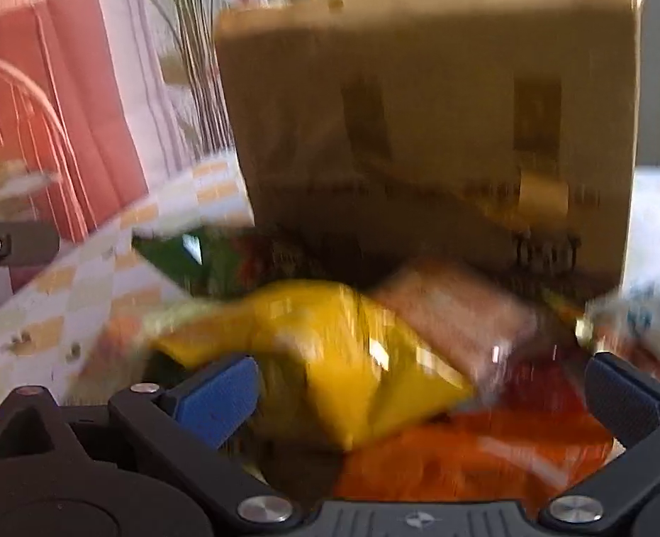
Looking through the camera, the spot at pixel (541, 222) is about 10.4 in away.
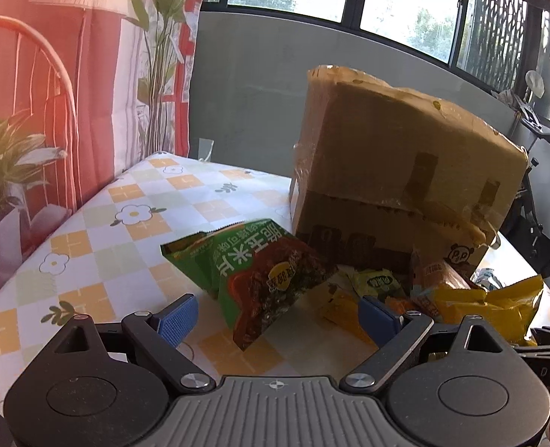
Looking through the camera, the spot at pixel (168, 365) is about 2.5 in away.
